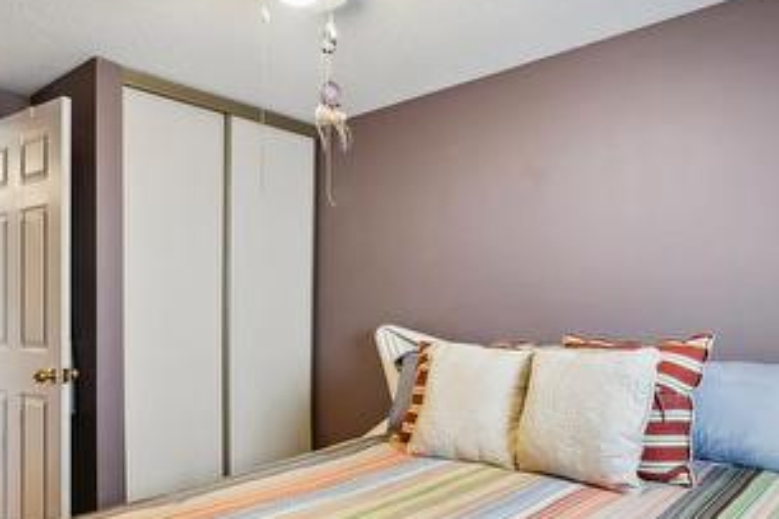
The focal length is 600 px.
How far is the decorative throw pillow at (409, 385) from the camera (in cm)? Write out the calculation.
Endpoints: (421, 341), (405, 442)
Real size ≈ 38.3 cm
Size in pixels = √((421 - 405)² + (442 - 341)²) = 102 px
Distance = focal length × real size / size in pixels = 600 × 38.3 / 102 = 225.3 cm
